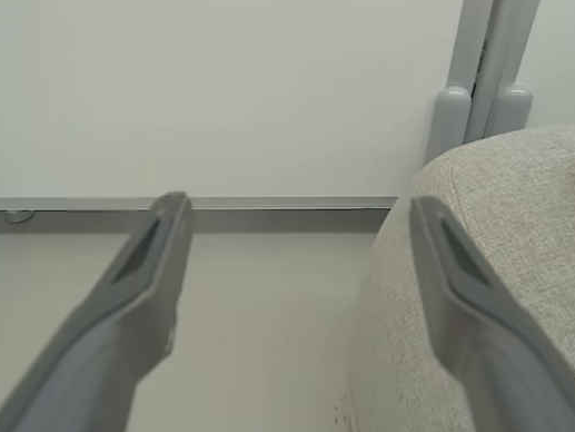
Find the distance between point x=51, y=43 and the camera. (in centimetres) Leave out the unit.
59.9
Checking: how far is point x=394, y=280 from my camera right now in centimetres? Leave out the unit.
33.4
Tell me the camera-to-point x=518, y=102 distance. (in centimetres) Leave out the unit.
62.2
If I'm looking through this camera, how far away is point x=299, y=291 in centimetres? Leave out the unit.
67.5
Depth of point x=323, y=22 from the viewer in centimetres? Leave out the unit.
58.7
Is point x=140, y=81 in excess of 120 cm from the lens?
no
